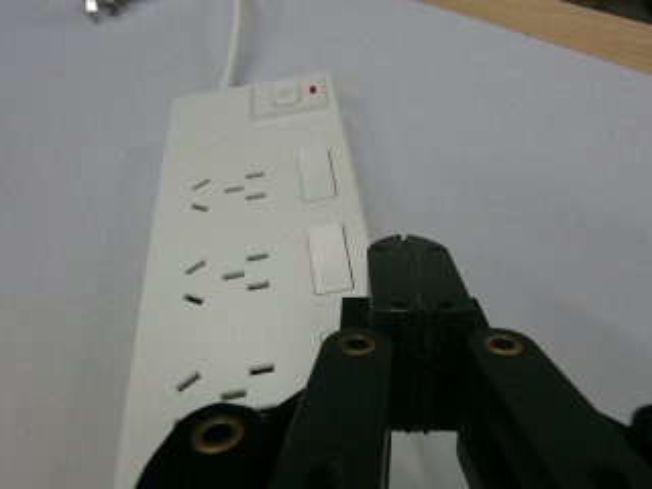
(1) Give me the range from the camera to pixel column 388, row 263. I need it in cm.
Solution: 9.2 cm.
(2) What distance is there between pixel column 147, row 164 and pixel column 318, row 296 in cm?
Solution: 14.6 cm.
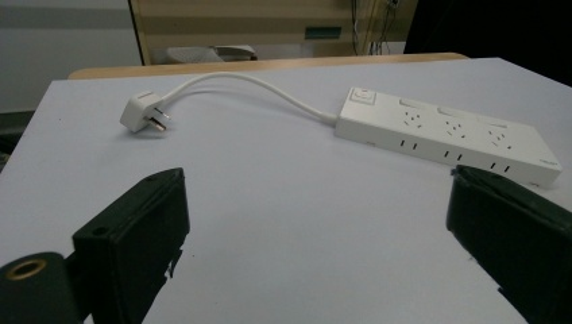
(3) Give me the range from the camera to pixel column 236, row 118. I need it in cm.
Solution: 33.2 cm.
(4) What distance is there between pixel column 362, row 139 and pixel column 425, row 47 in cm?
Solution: 126.1 cm.
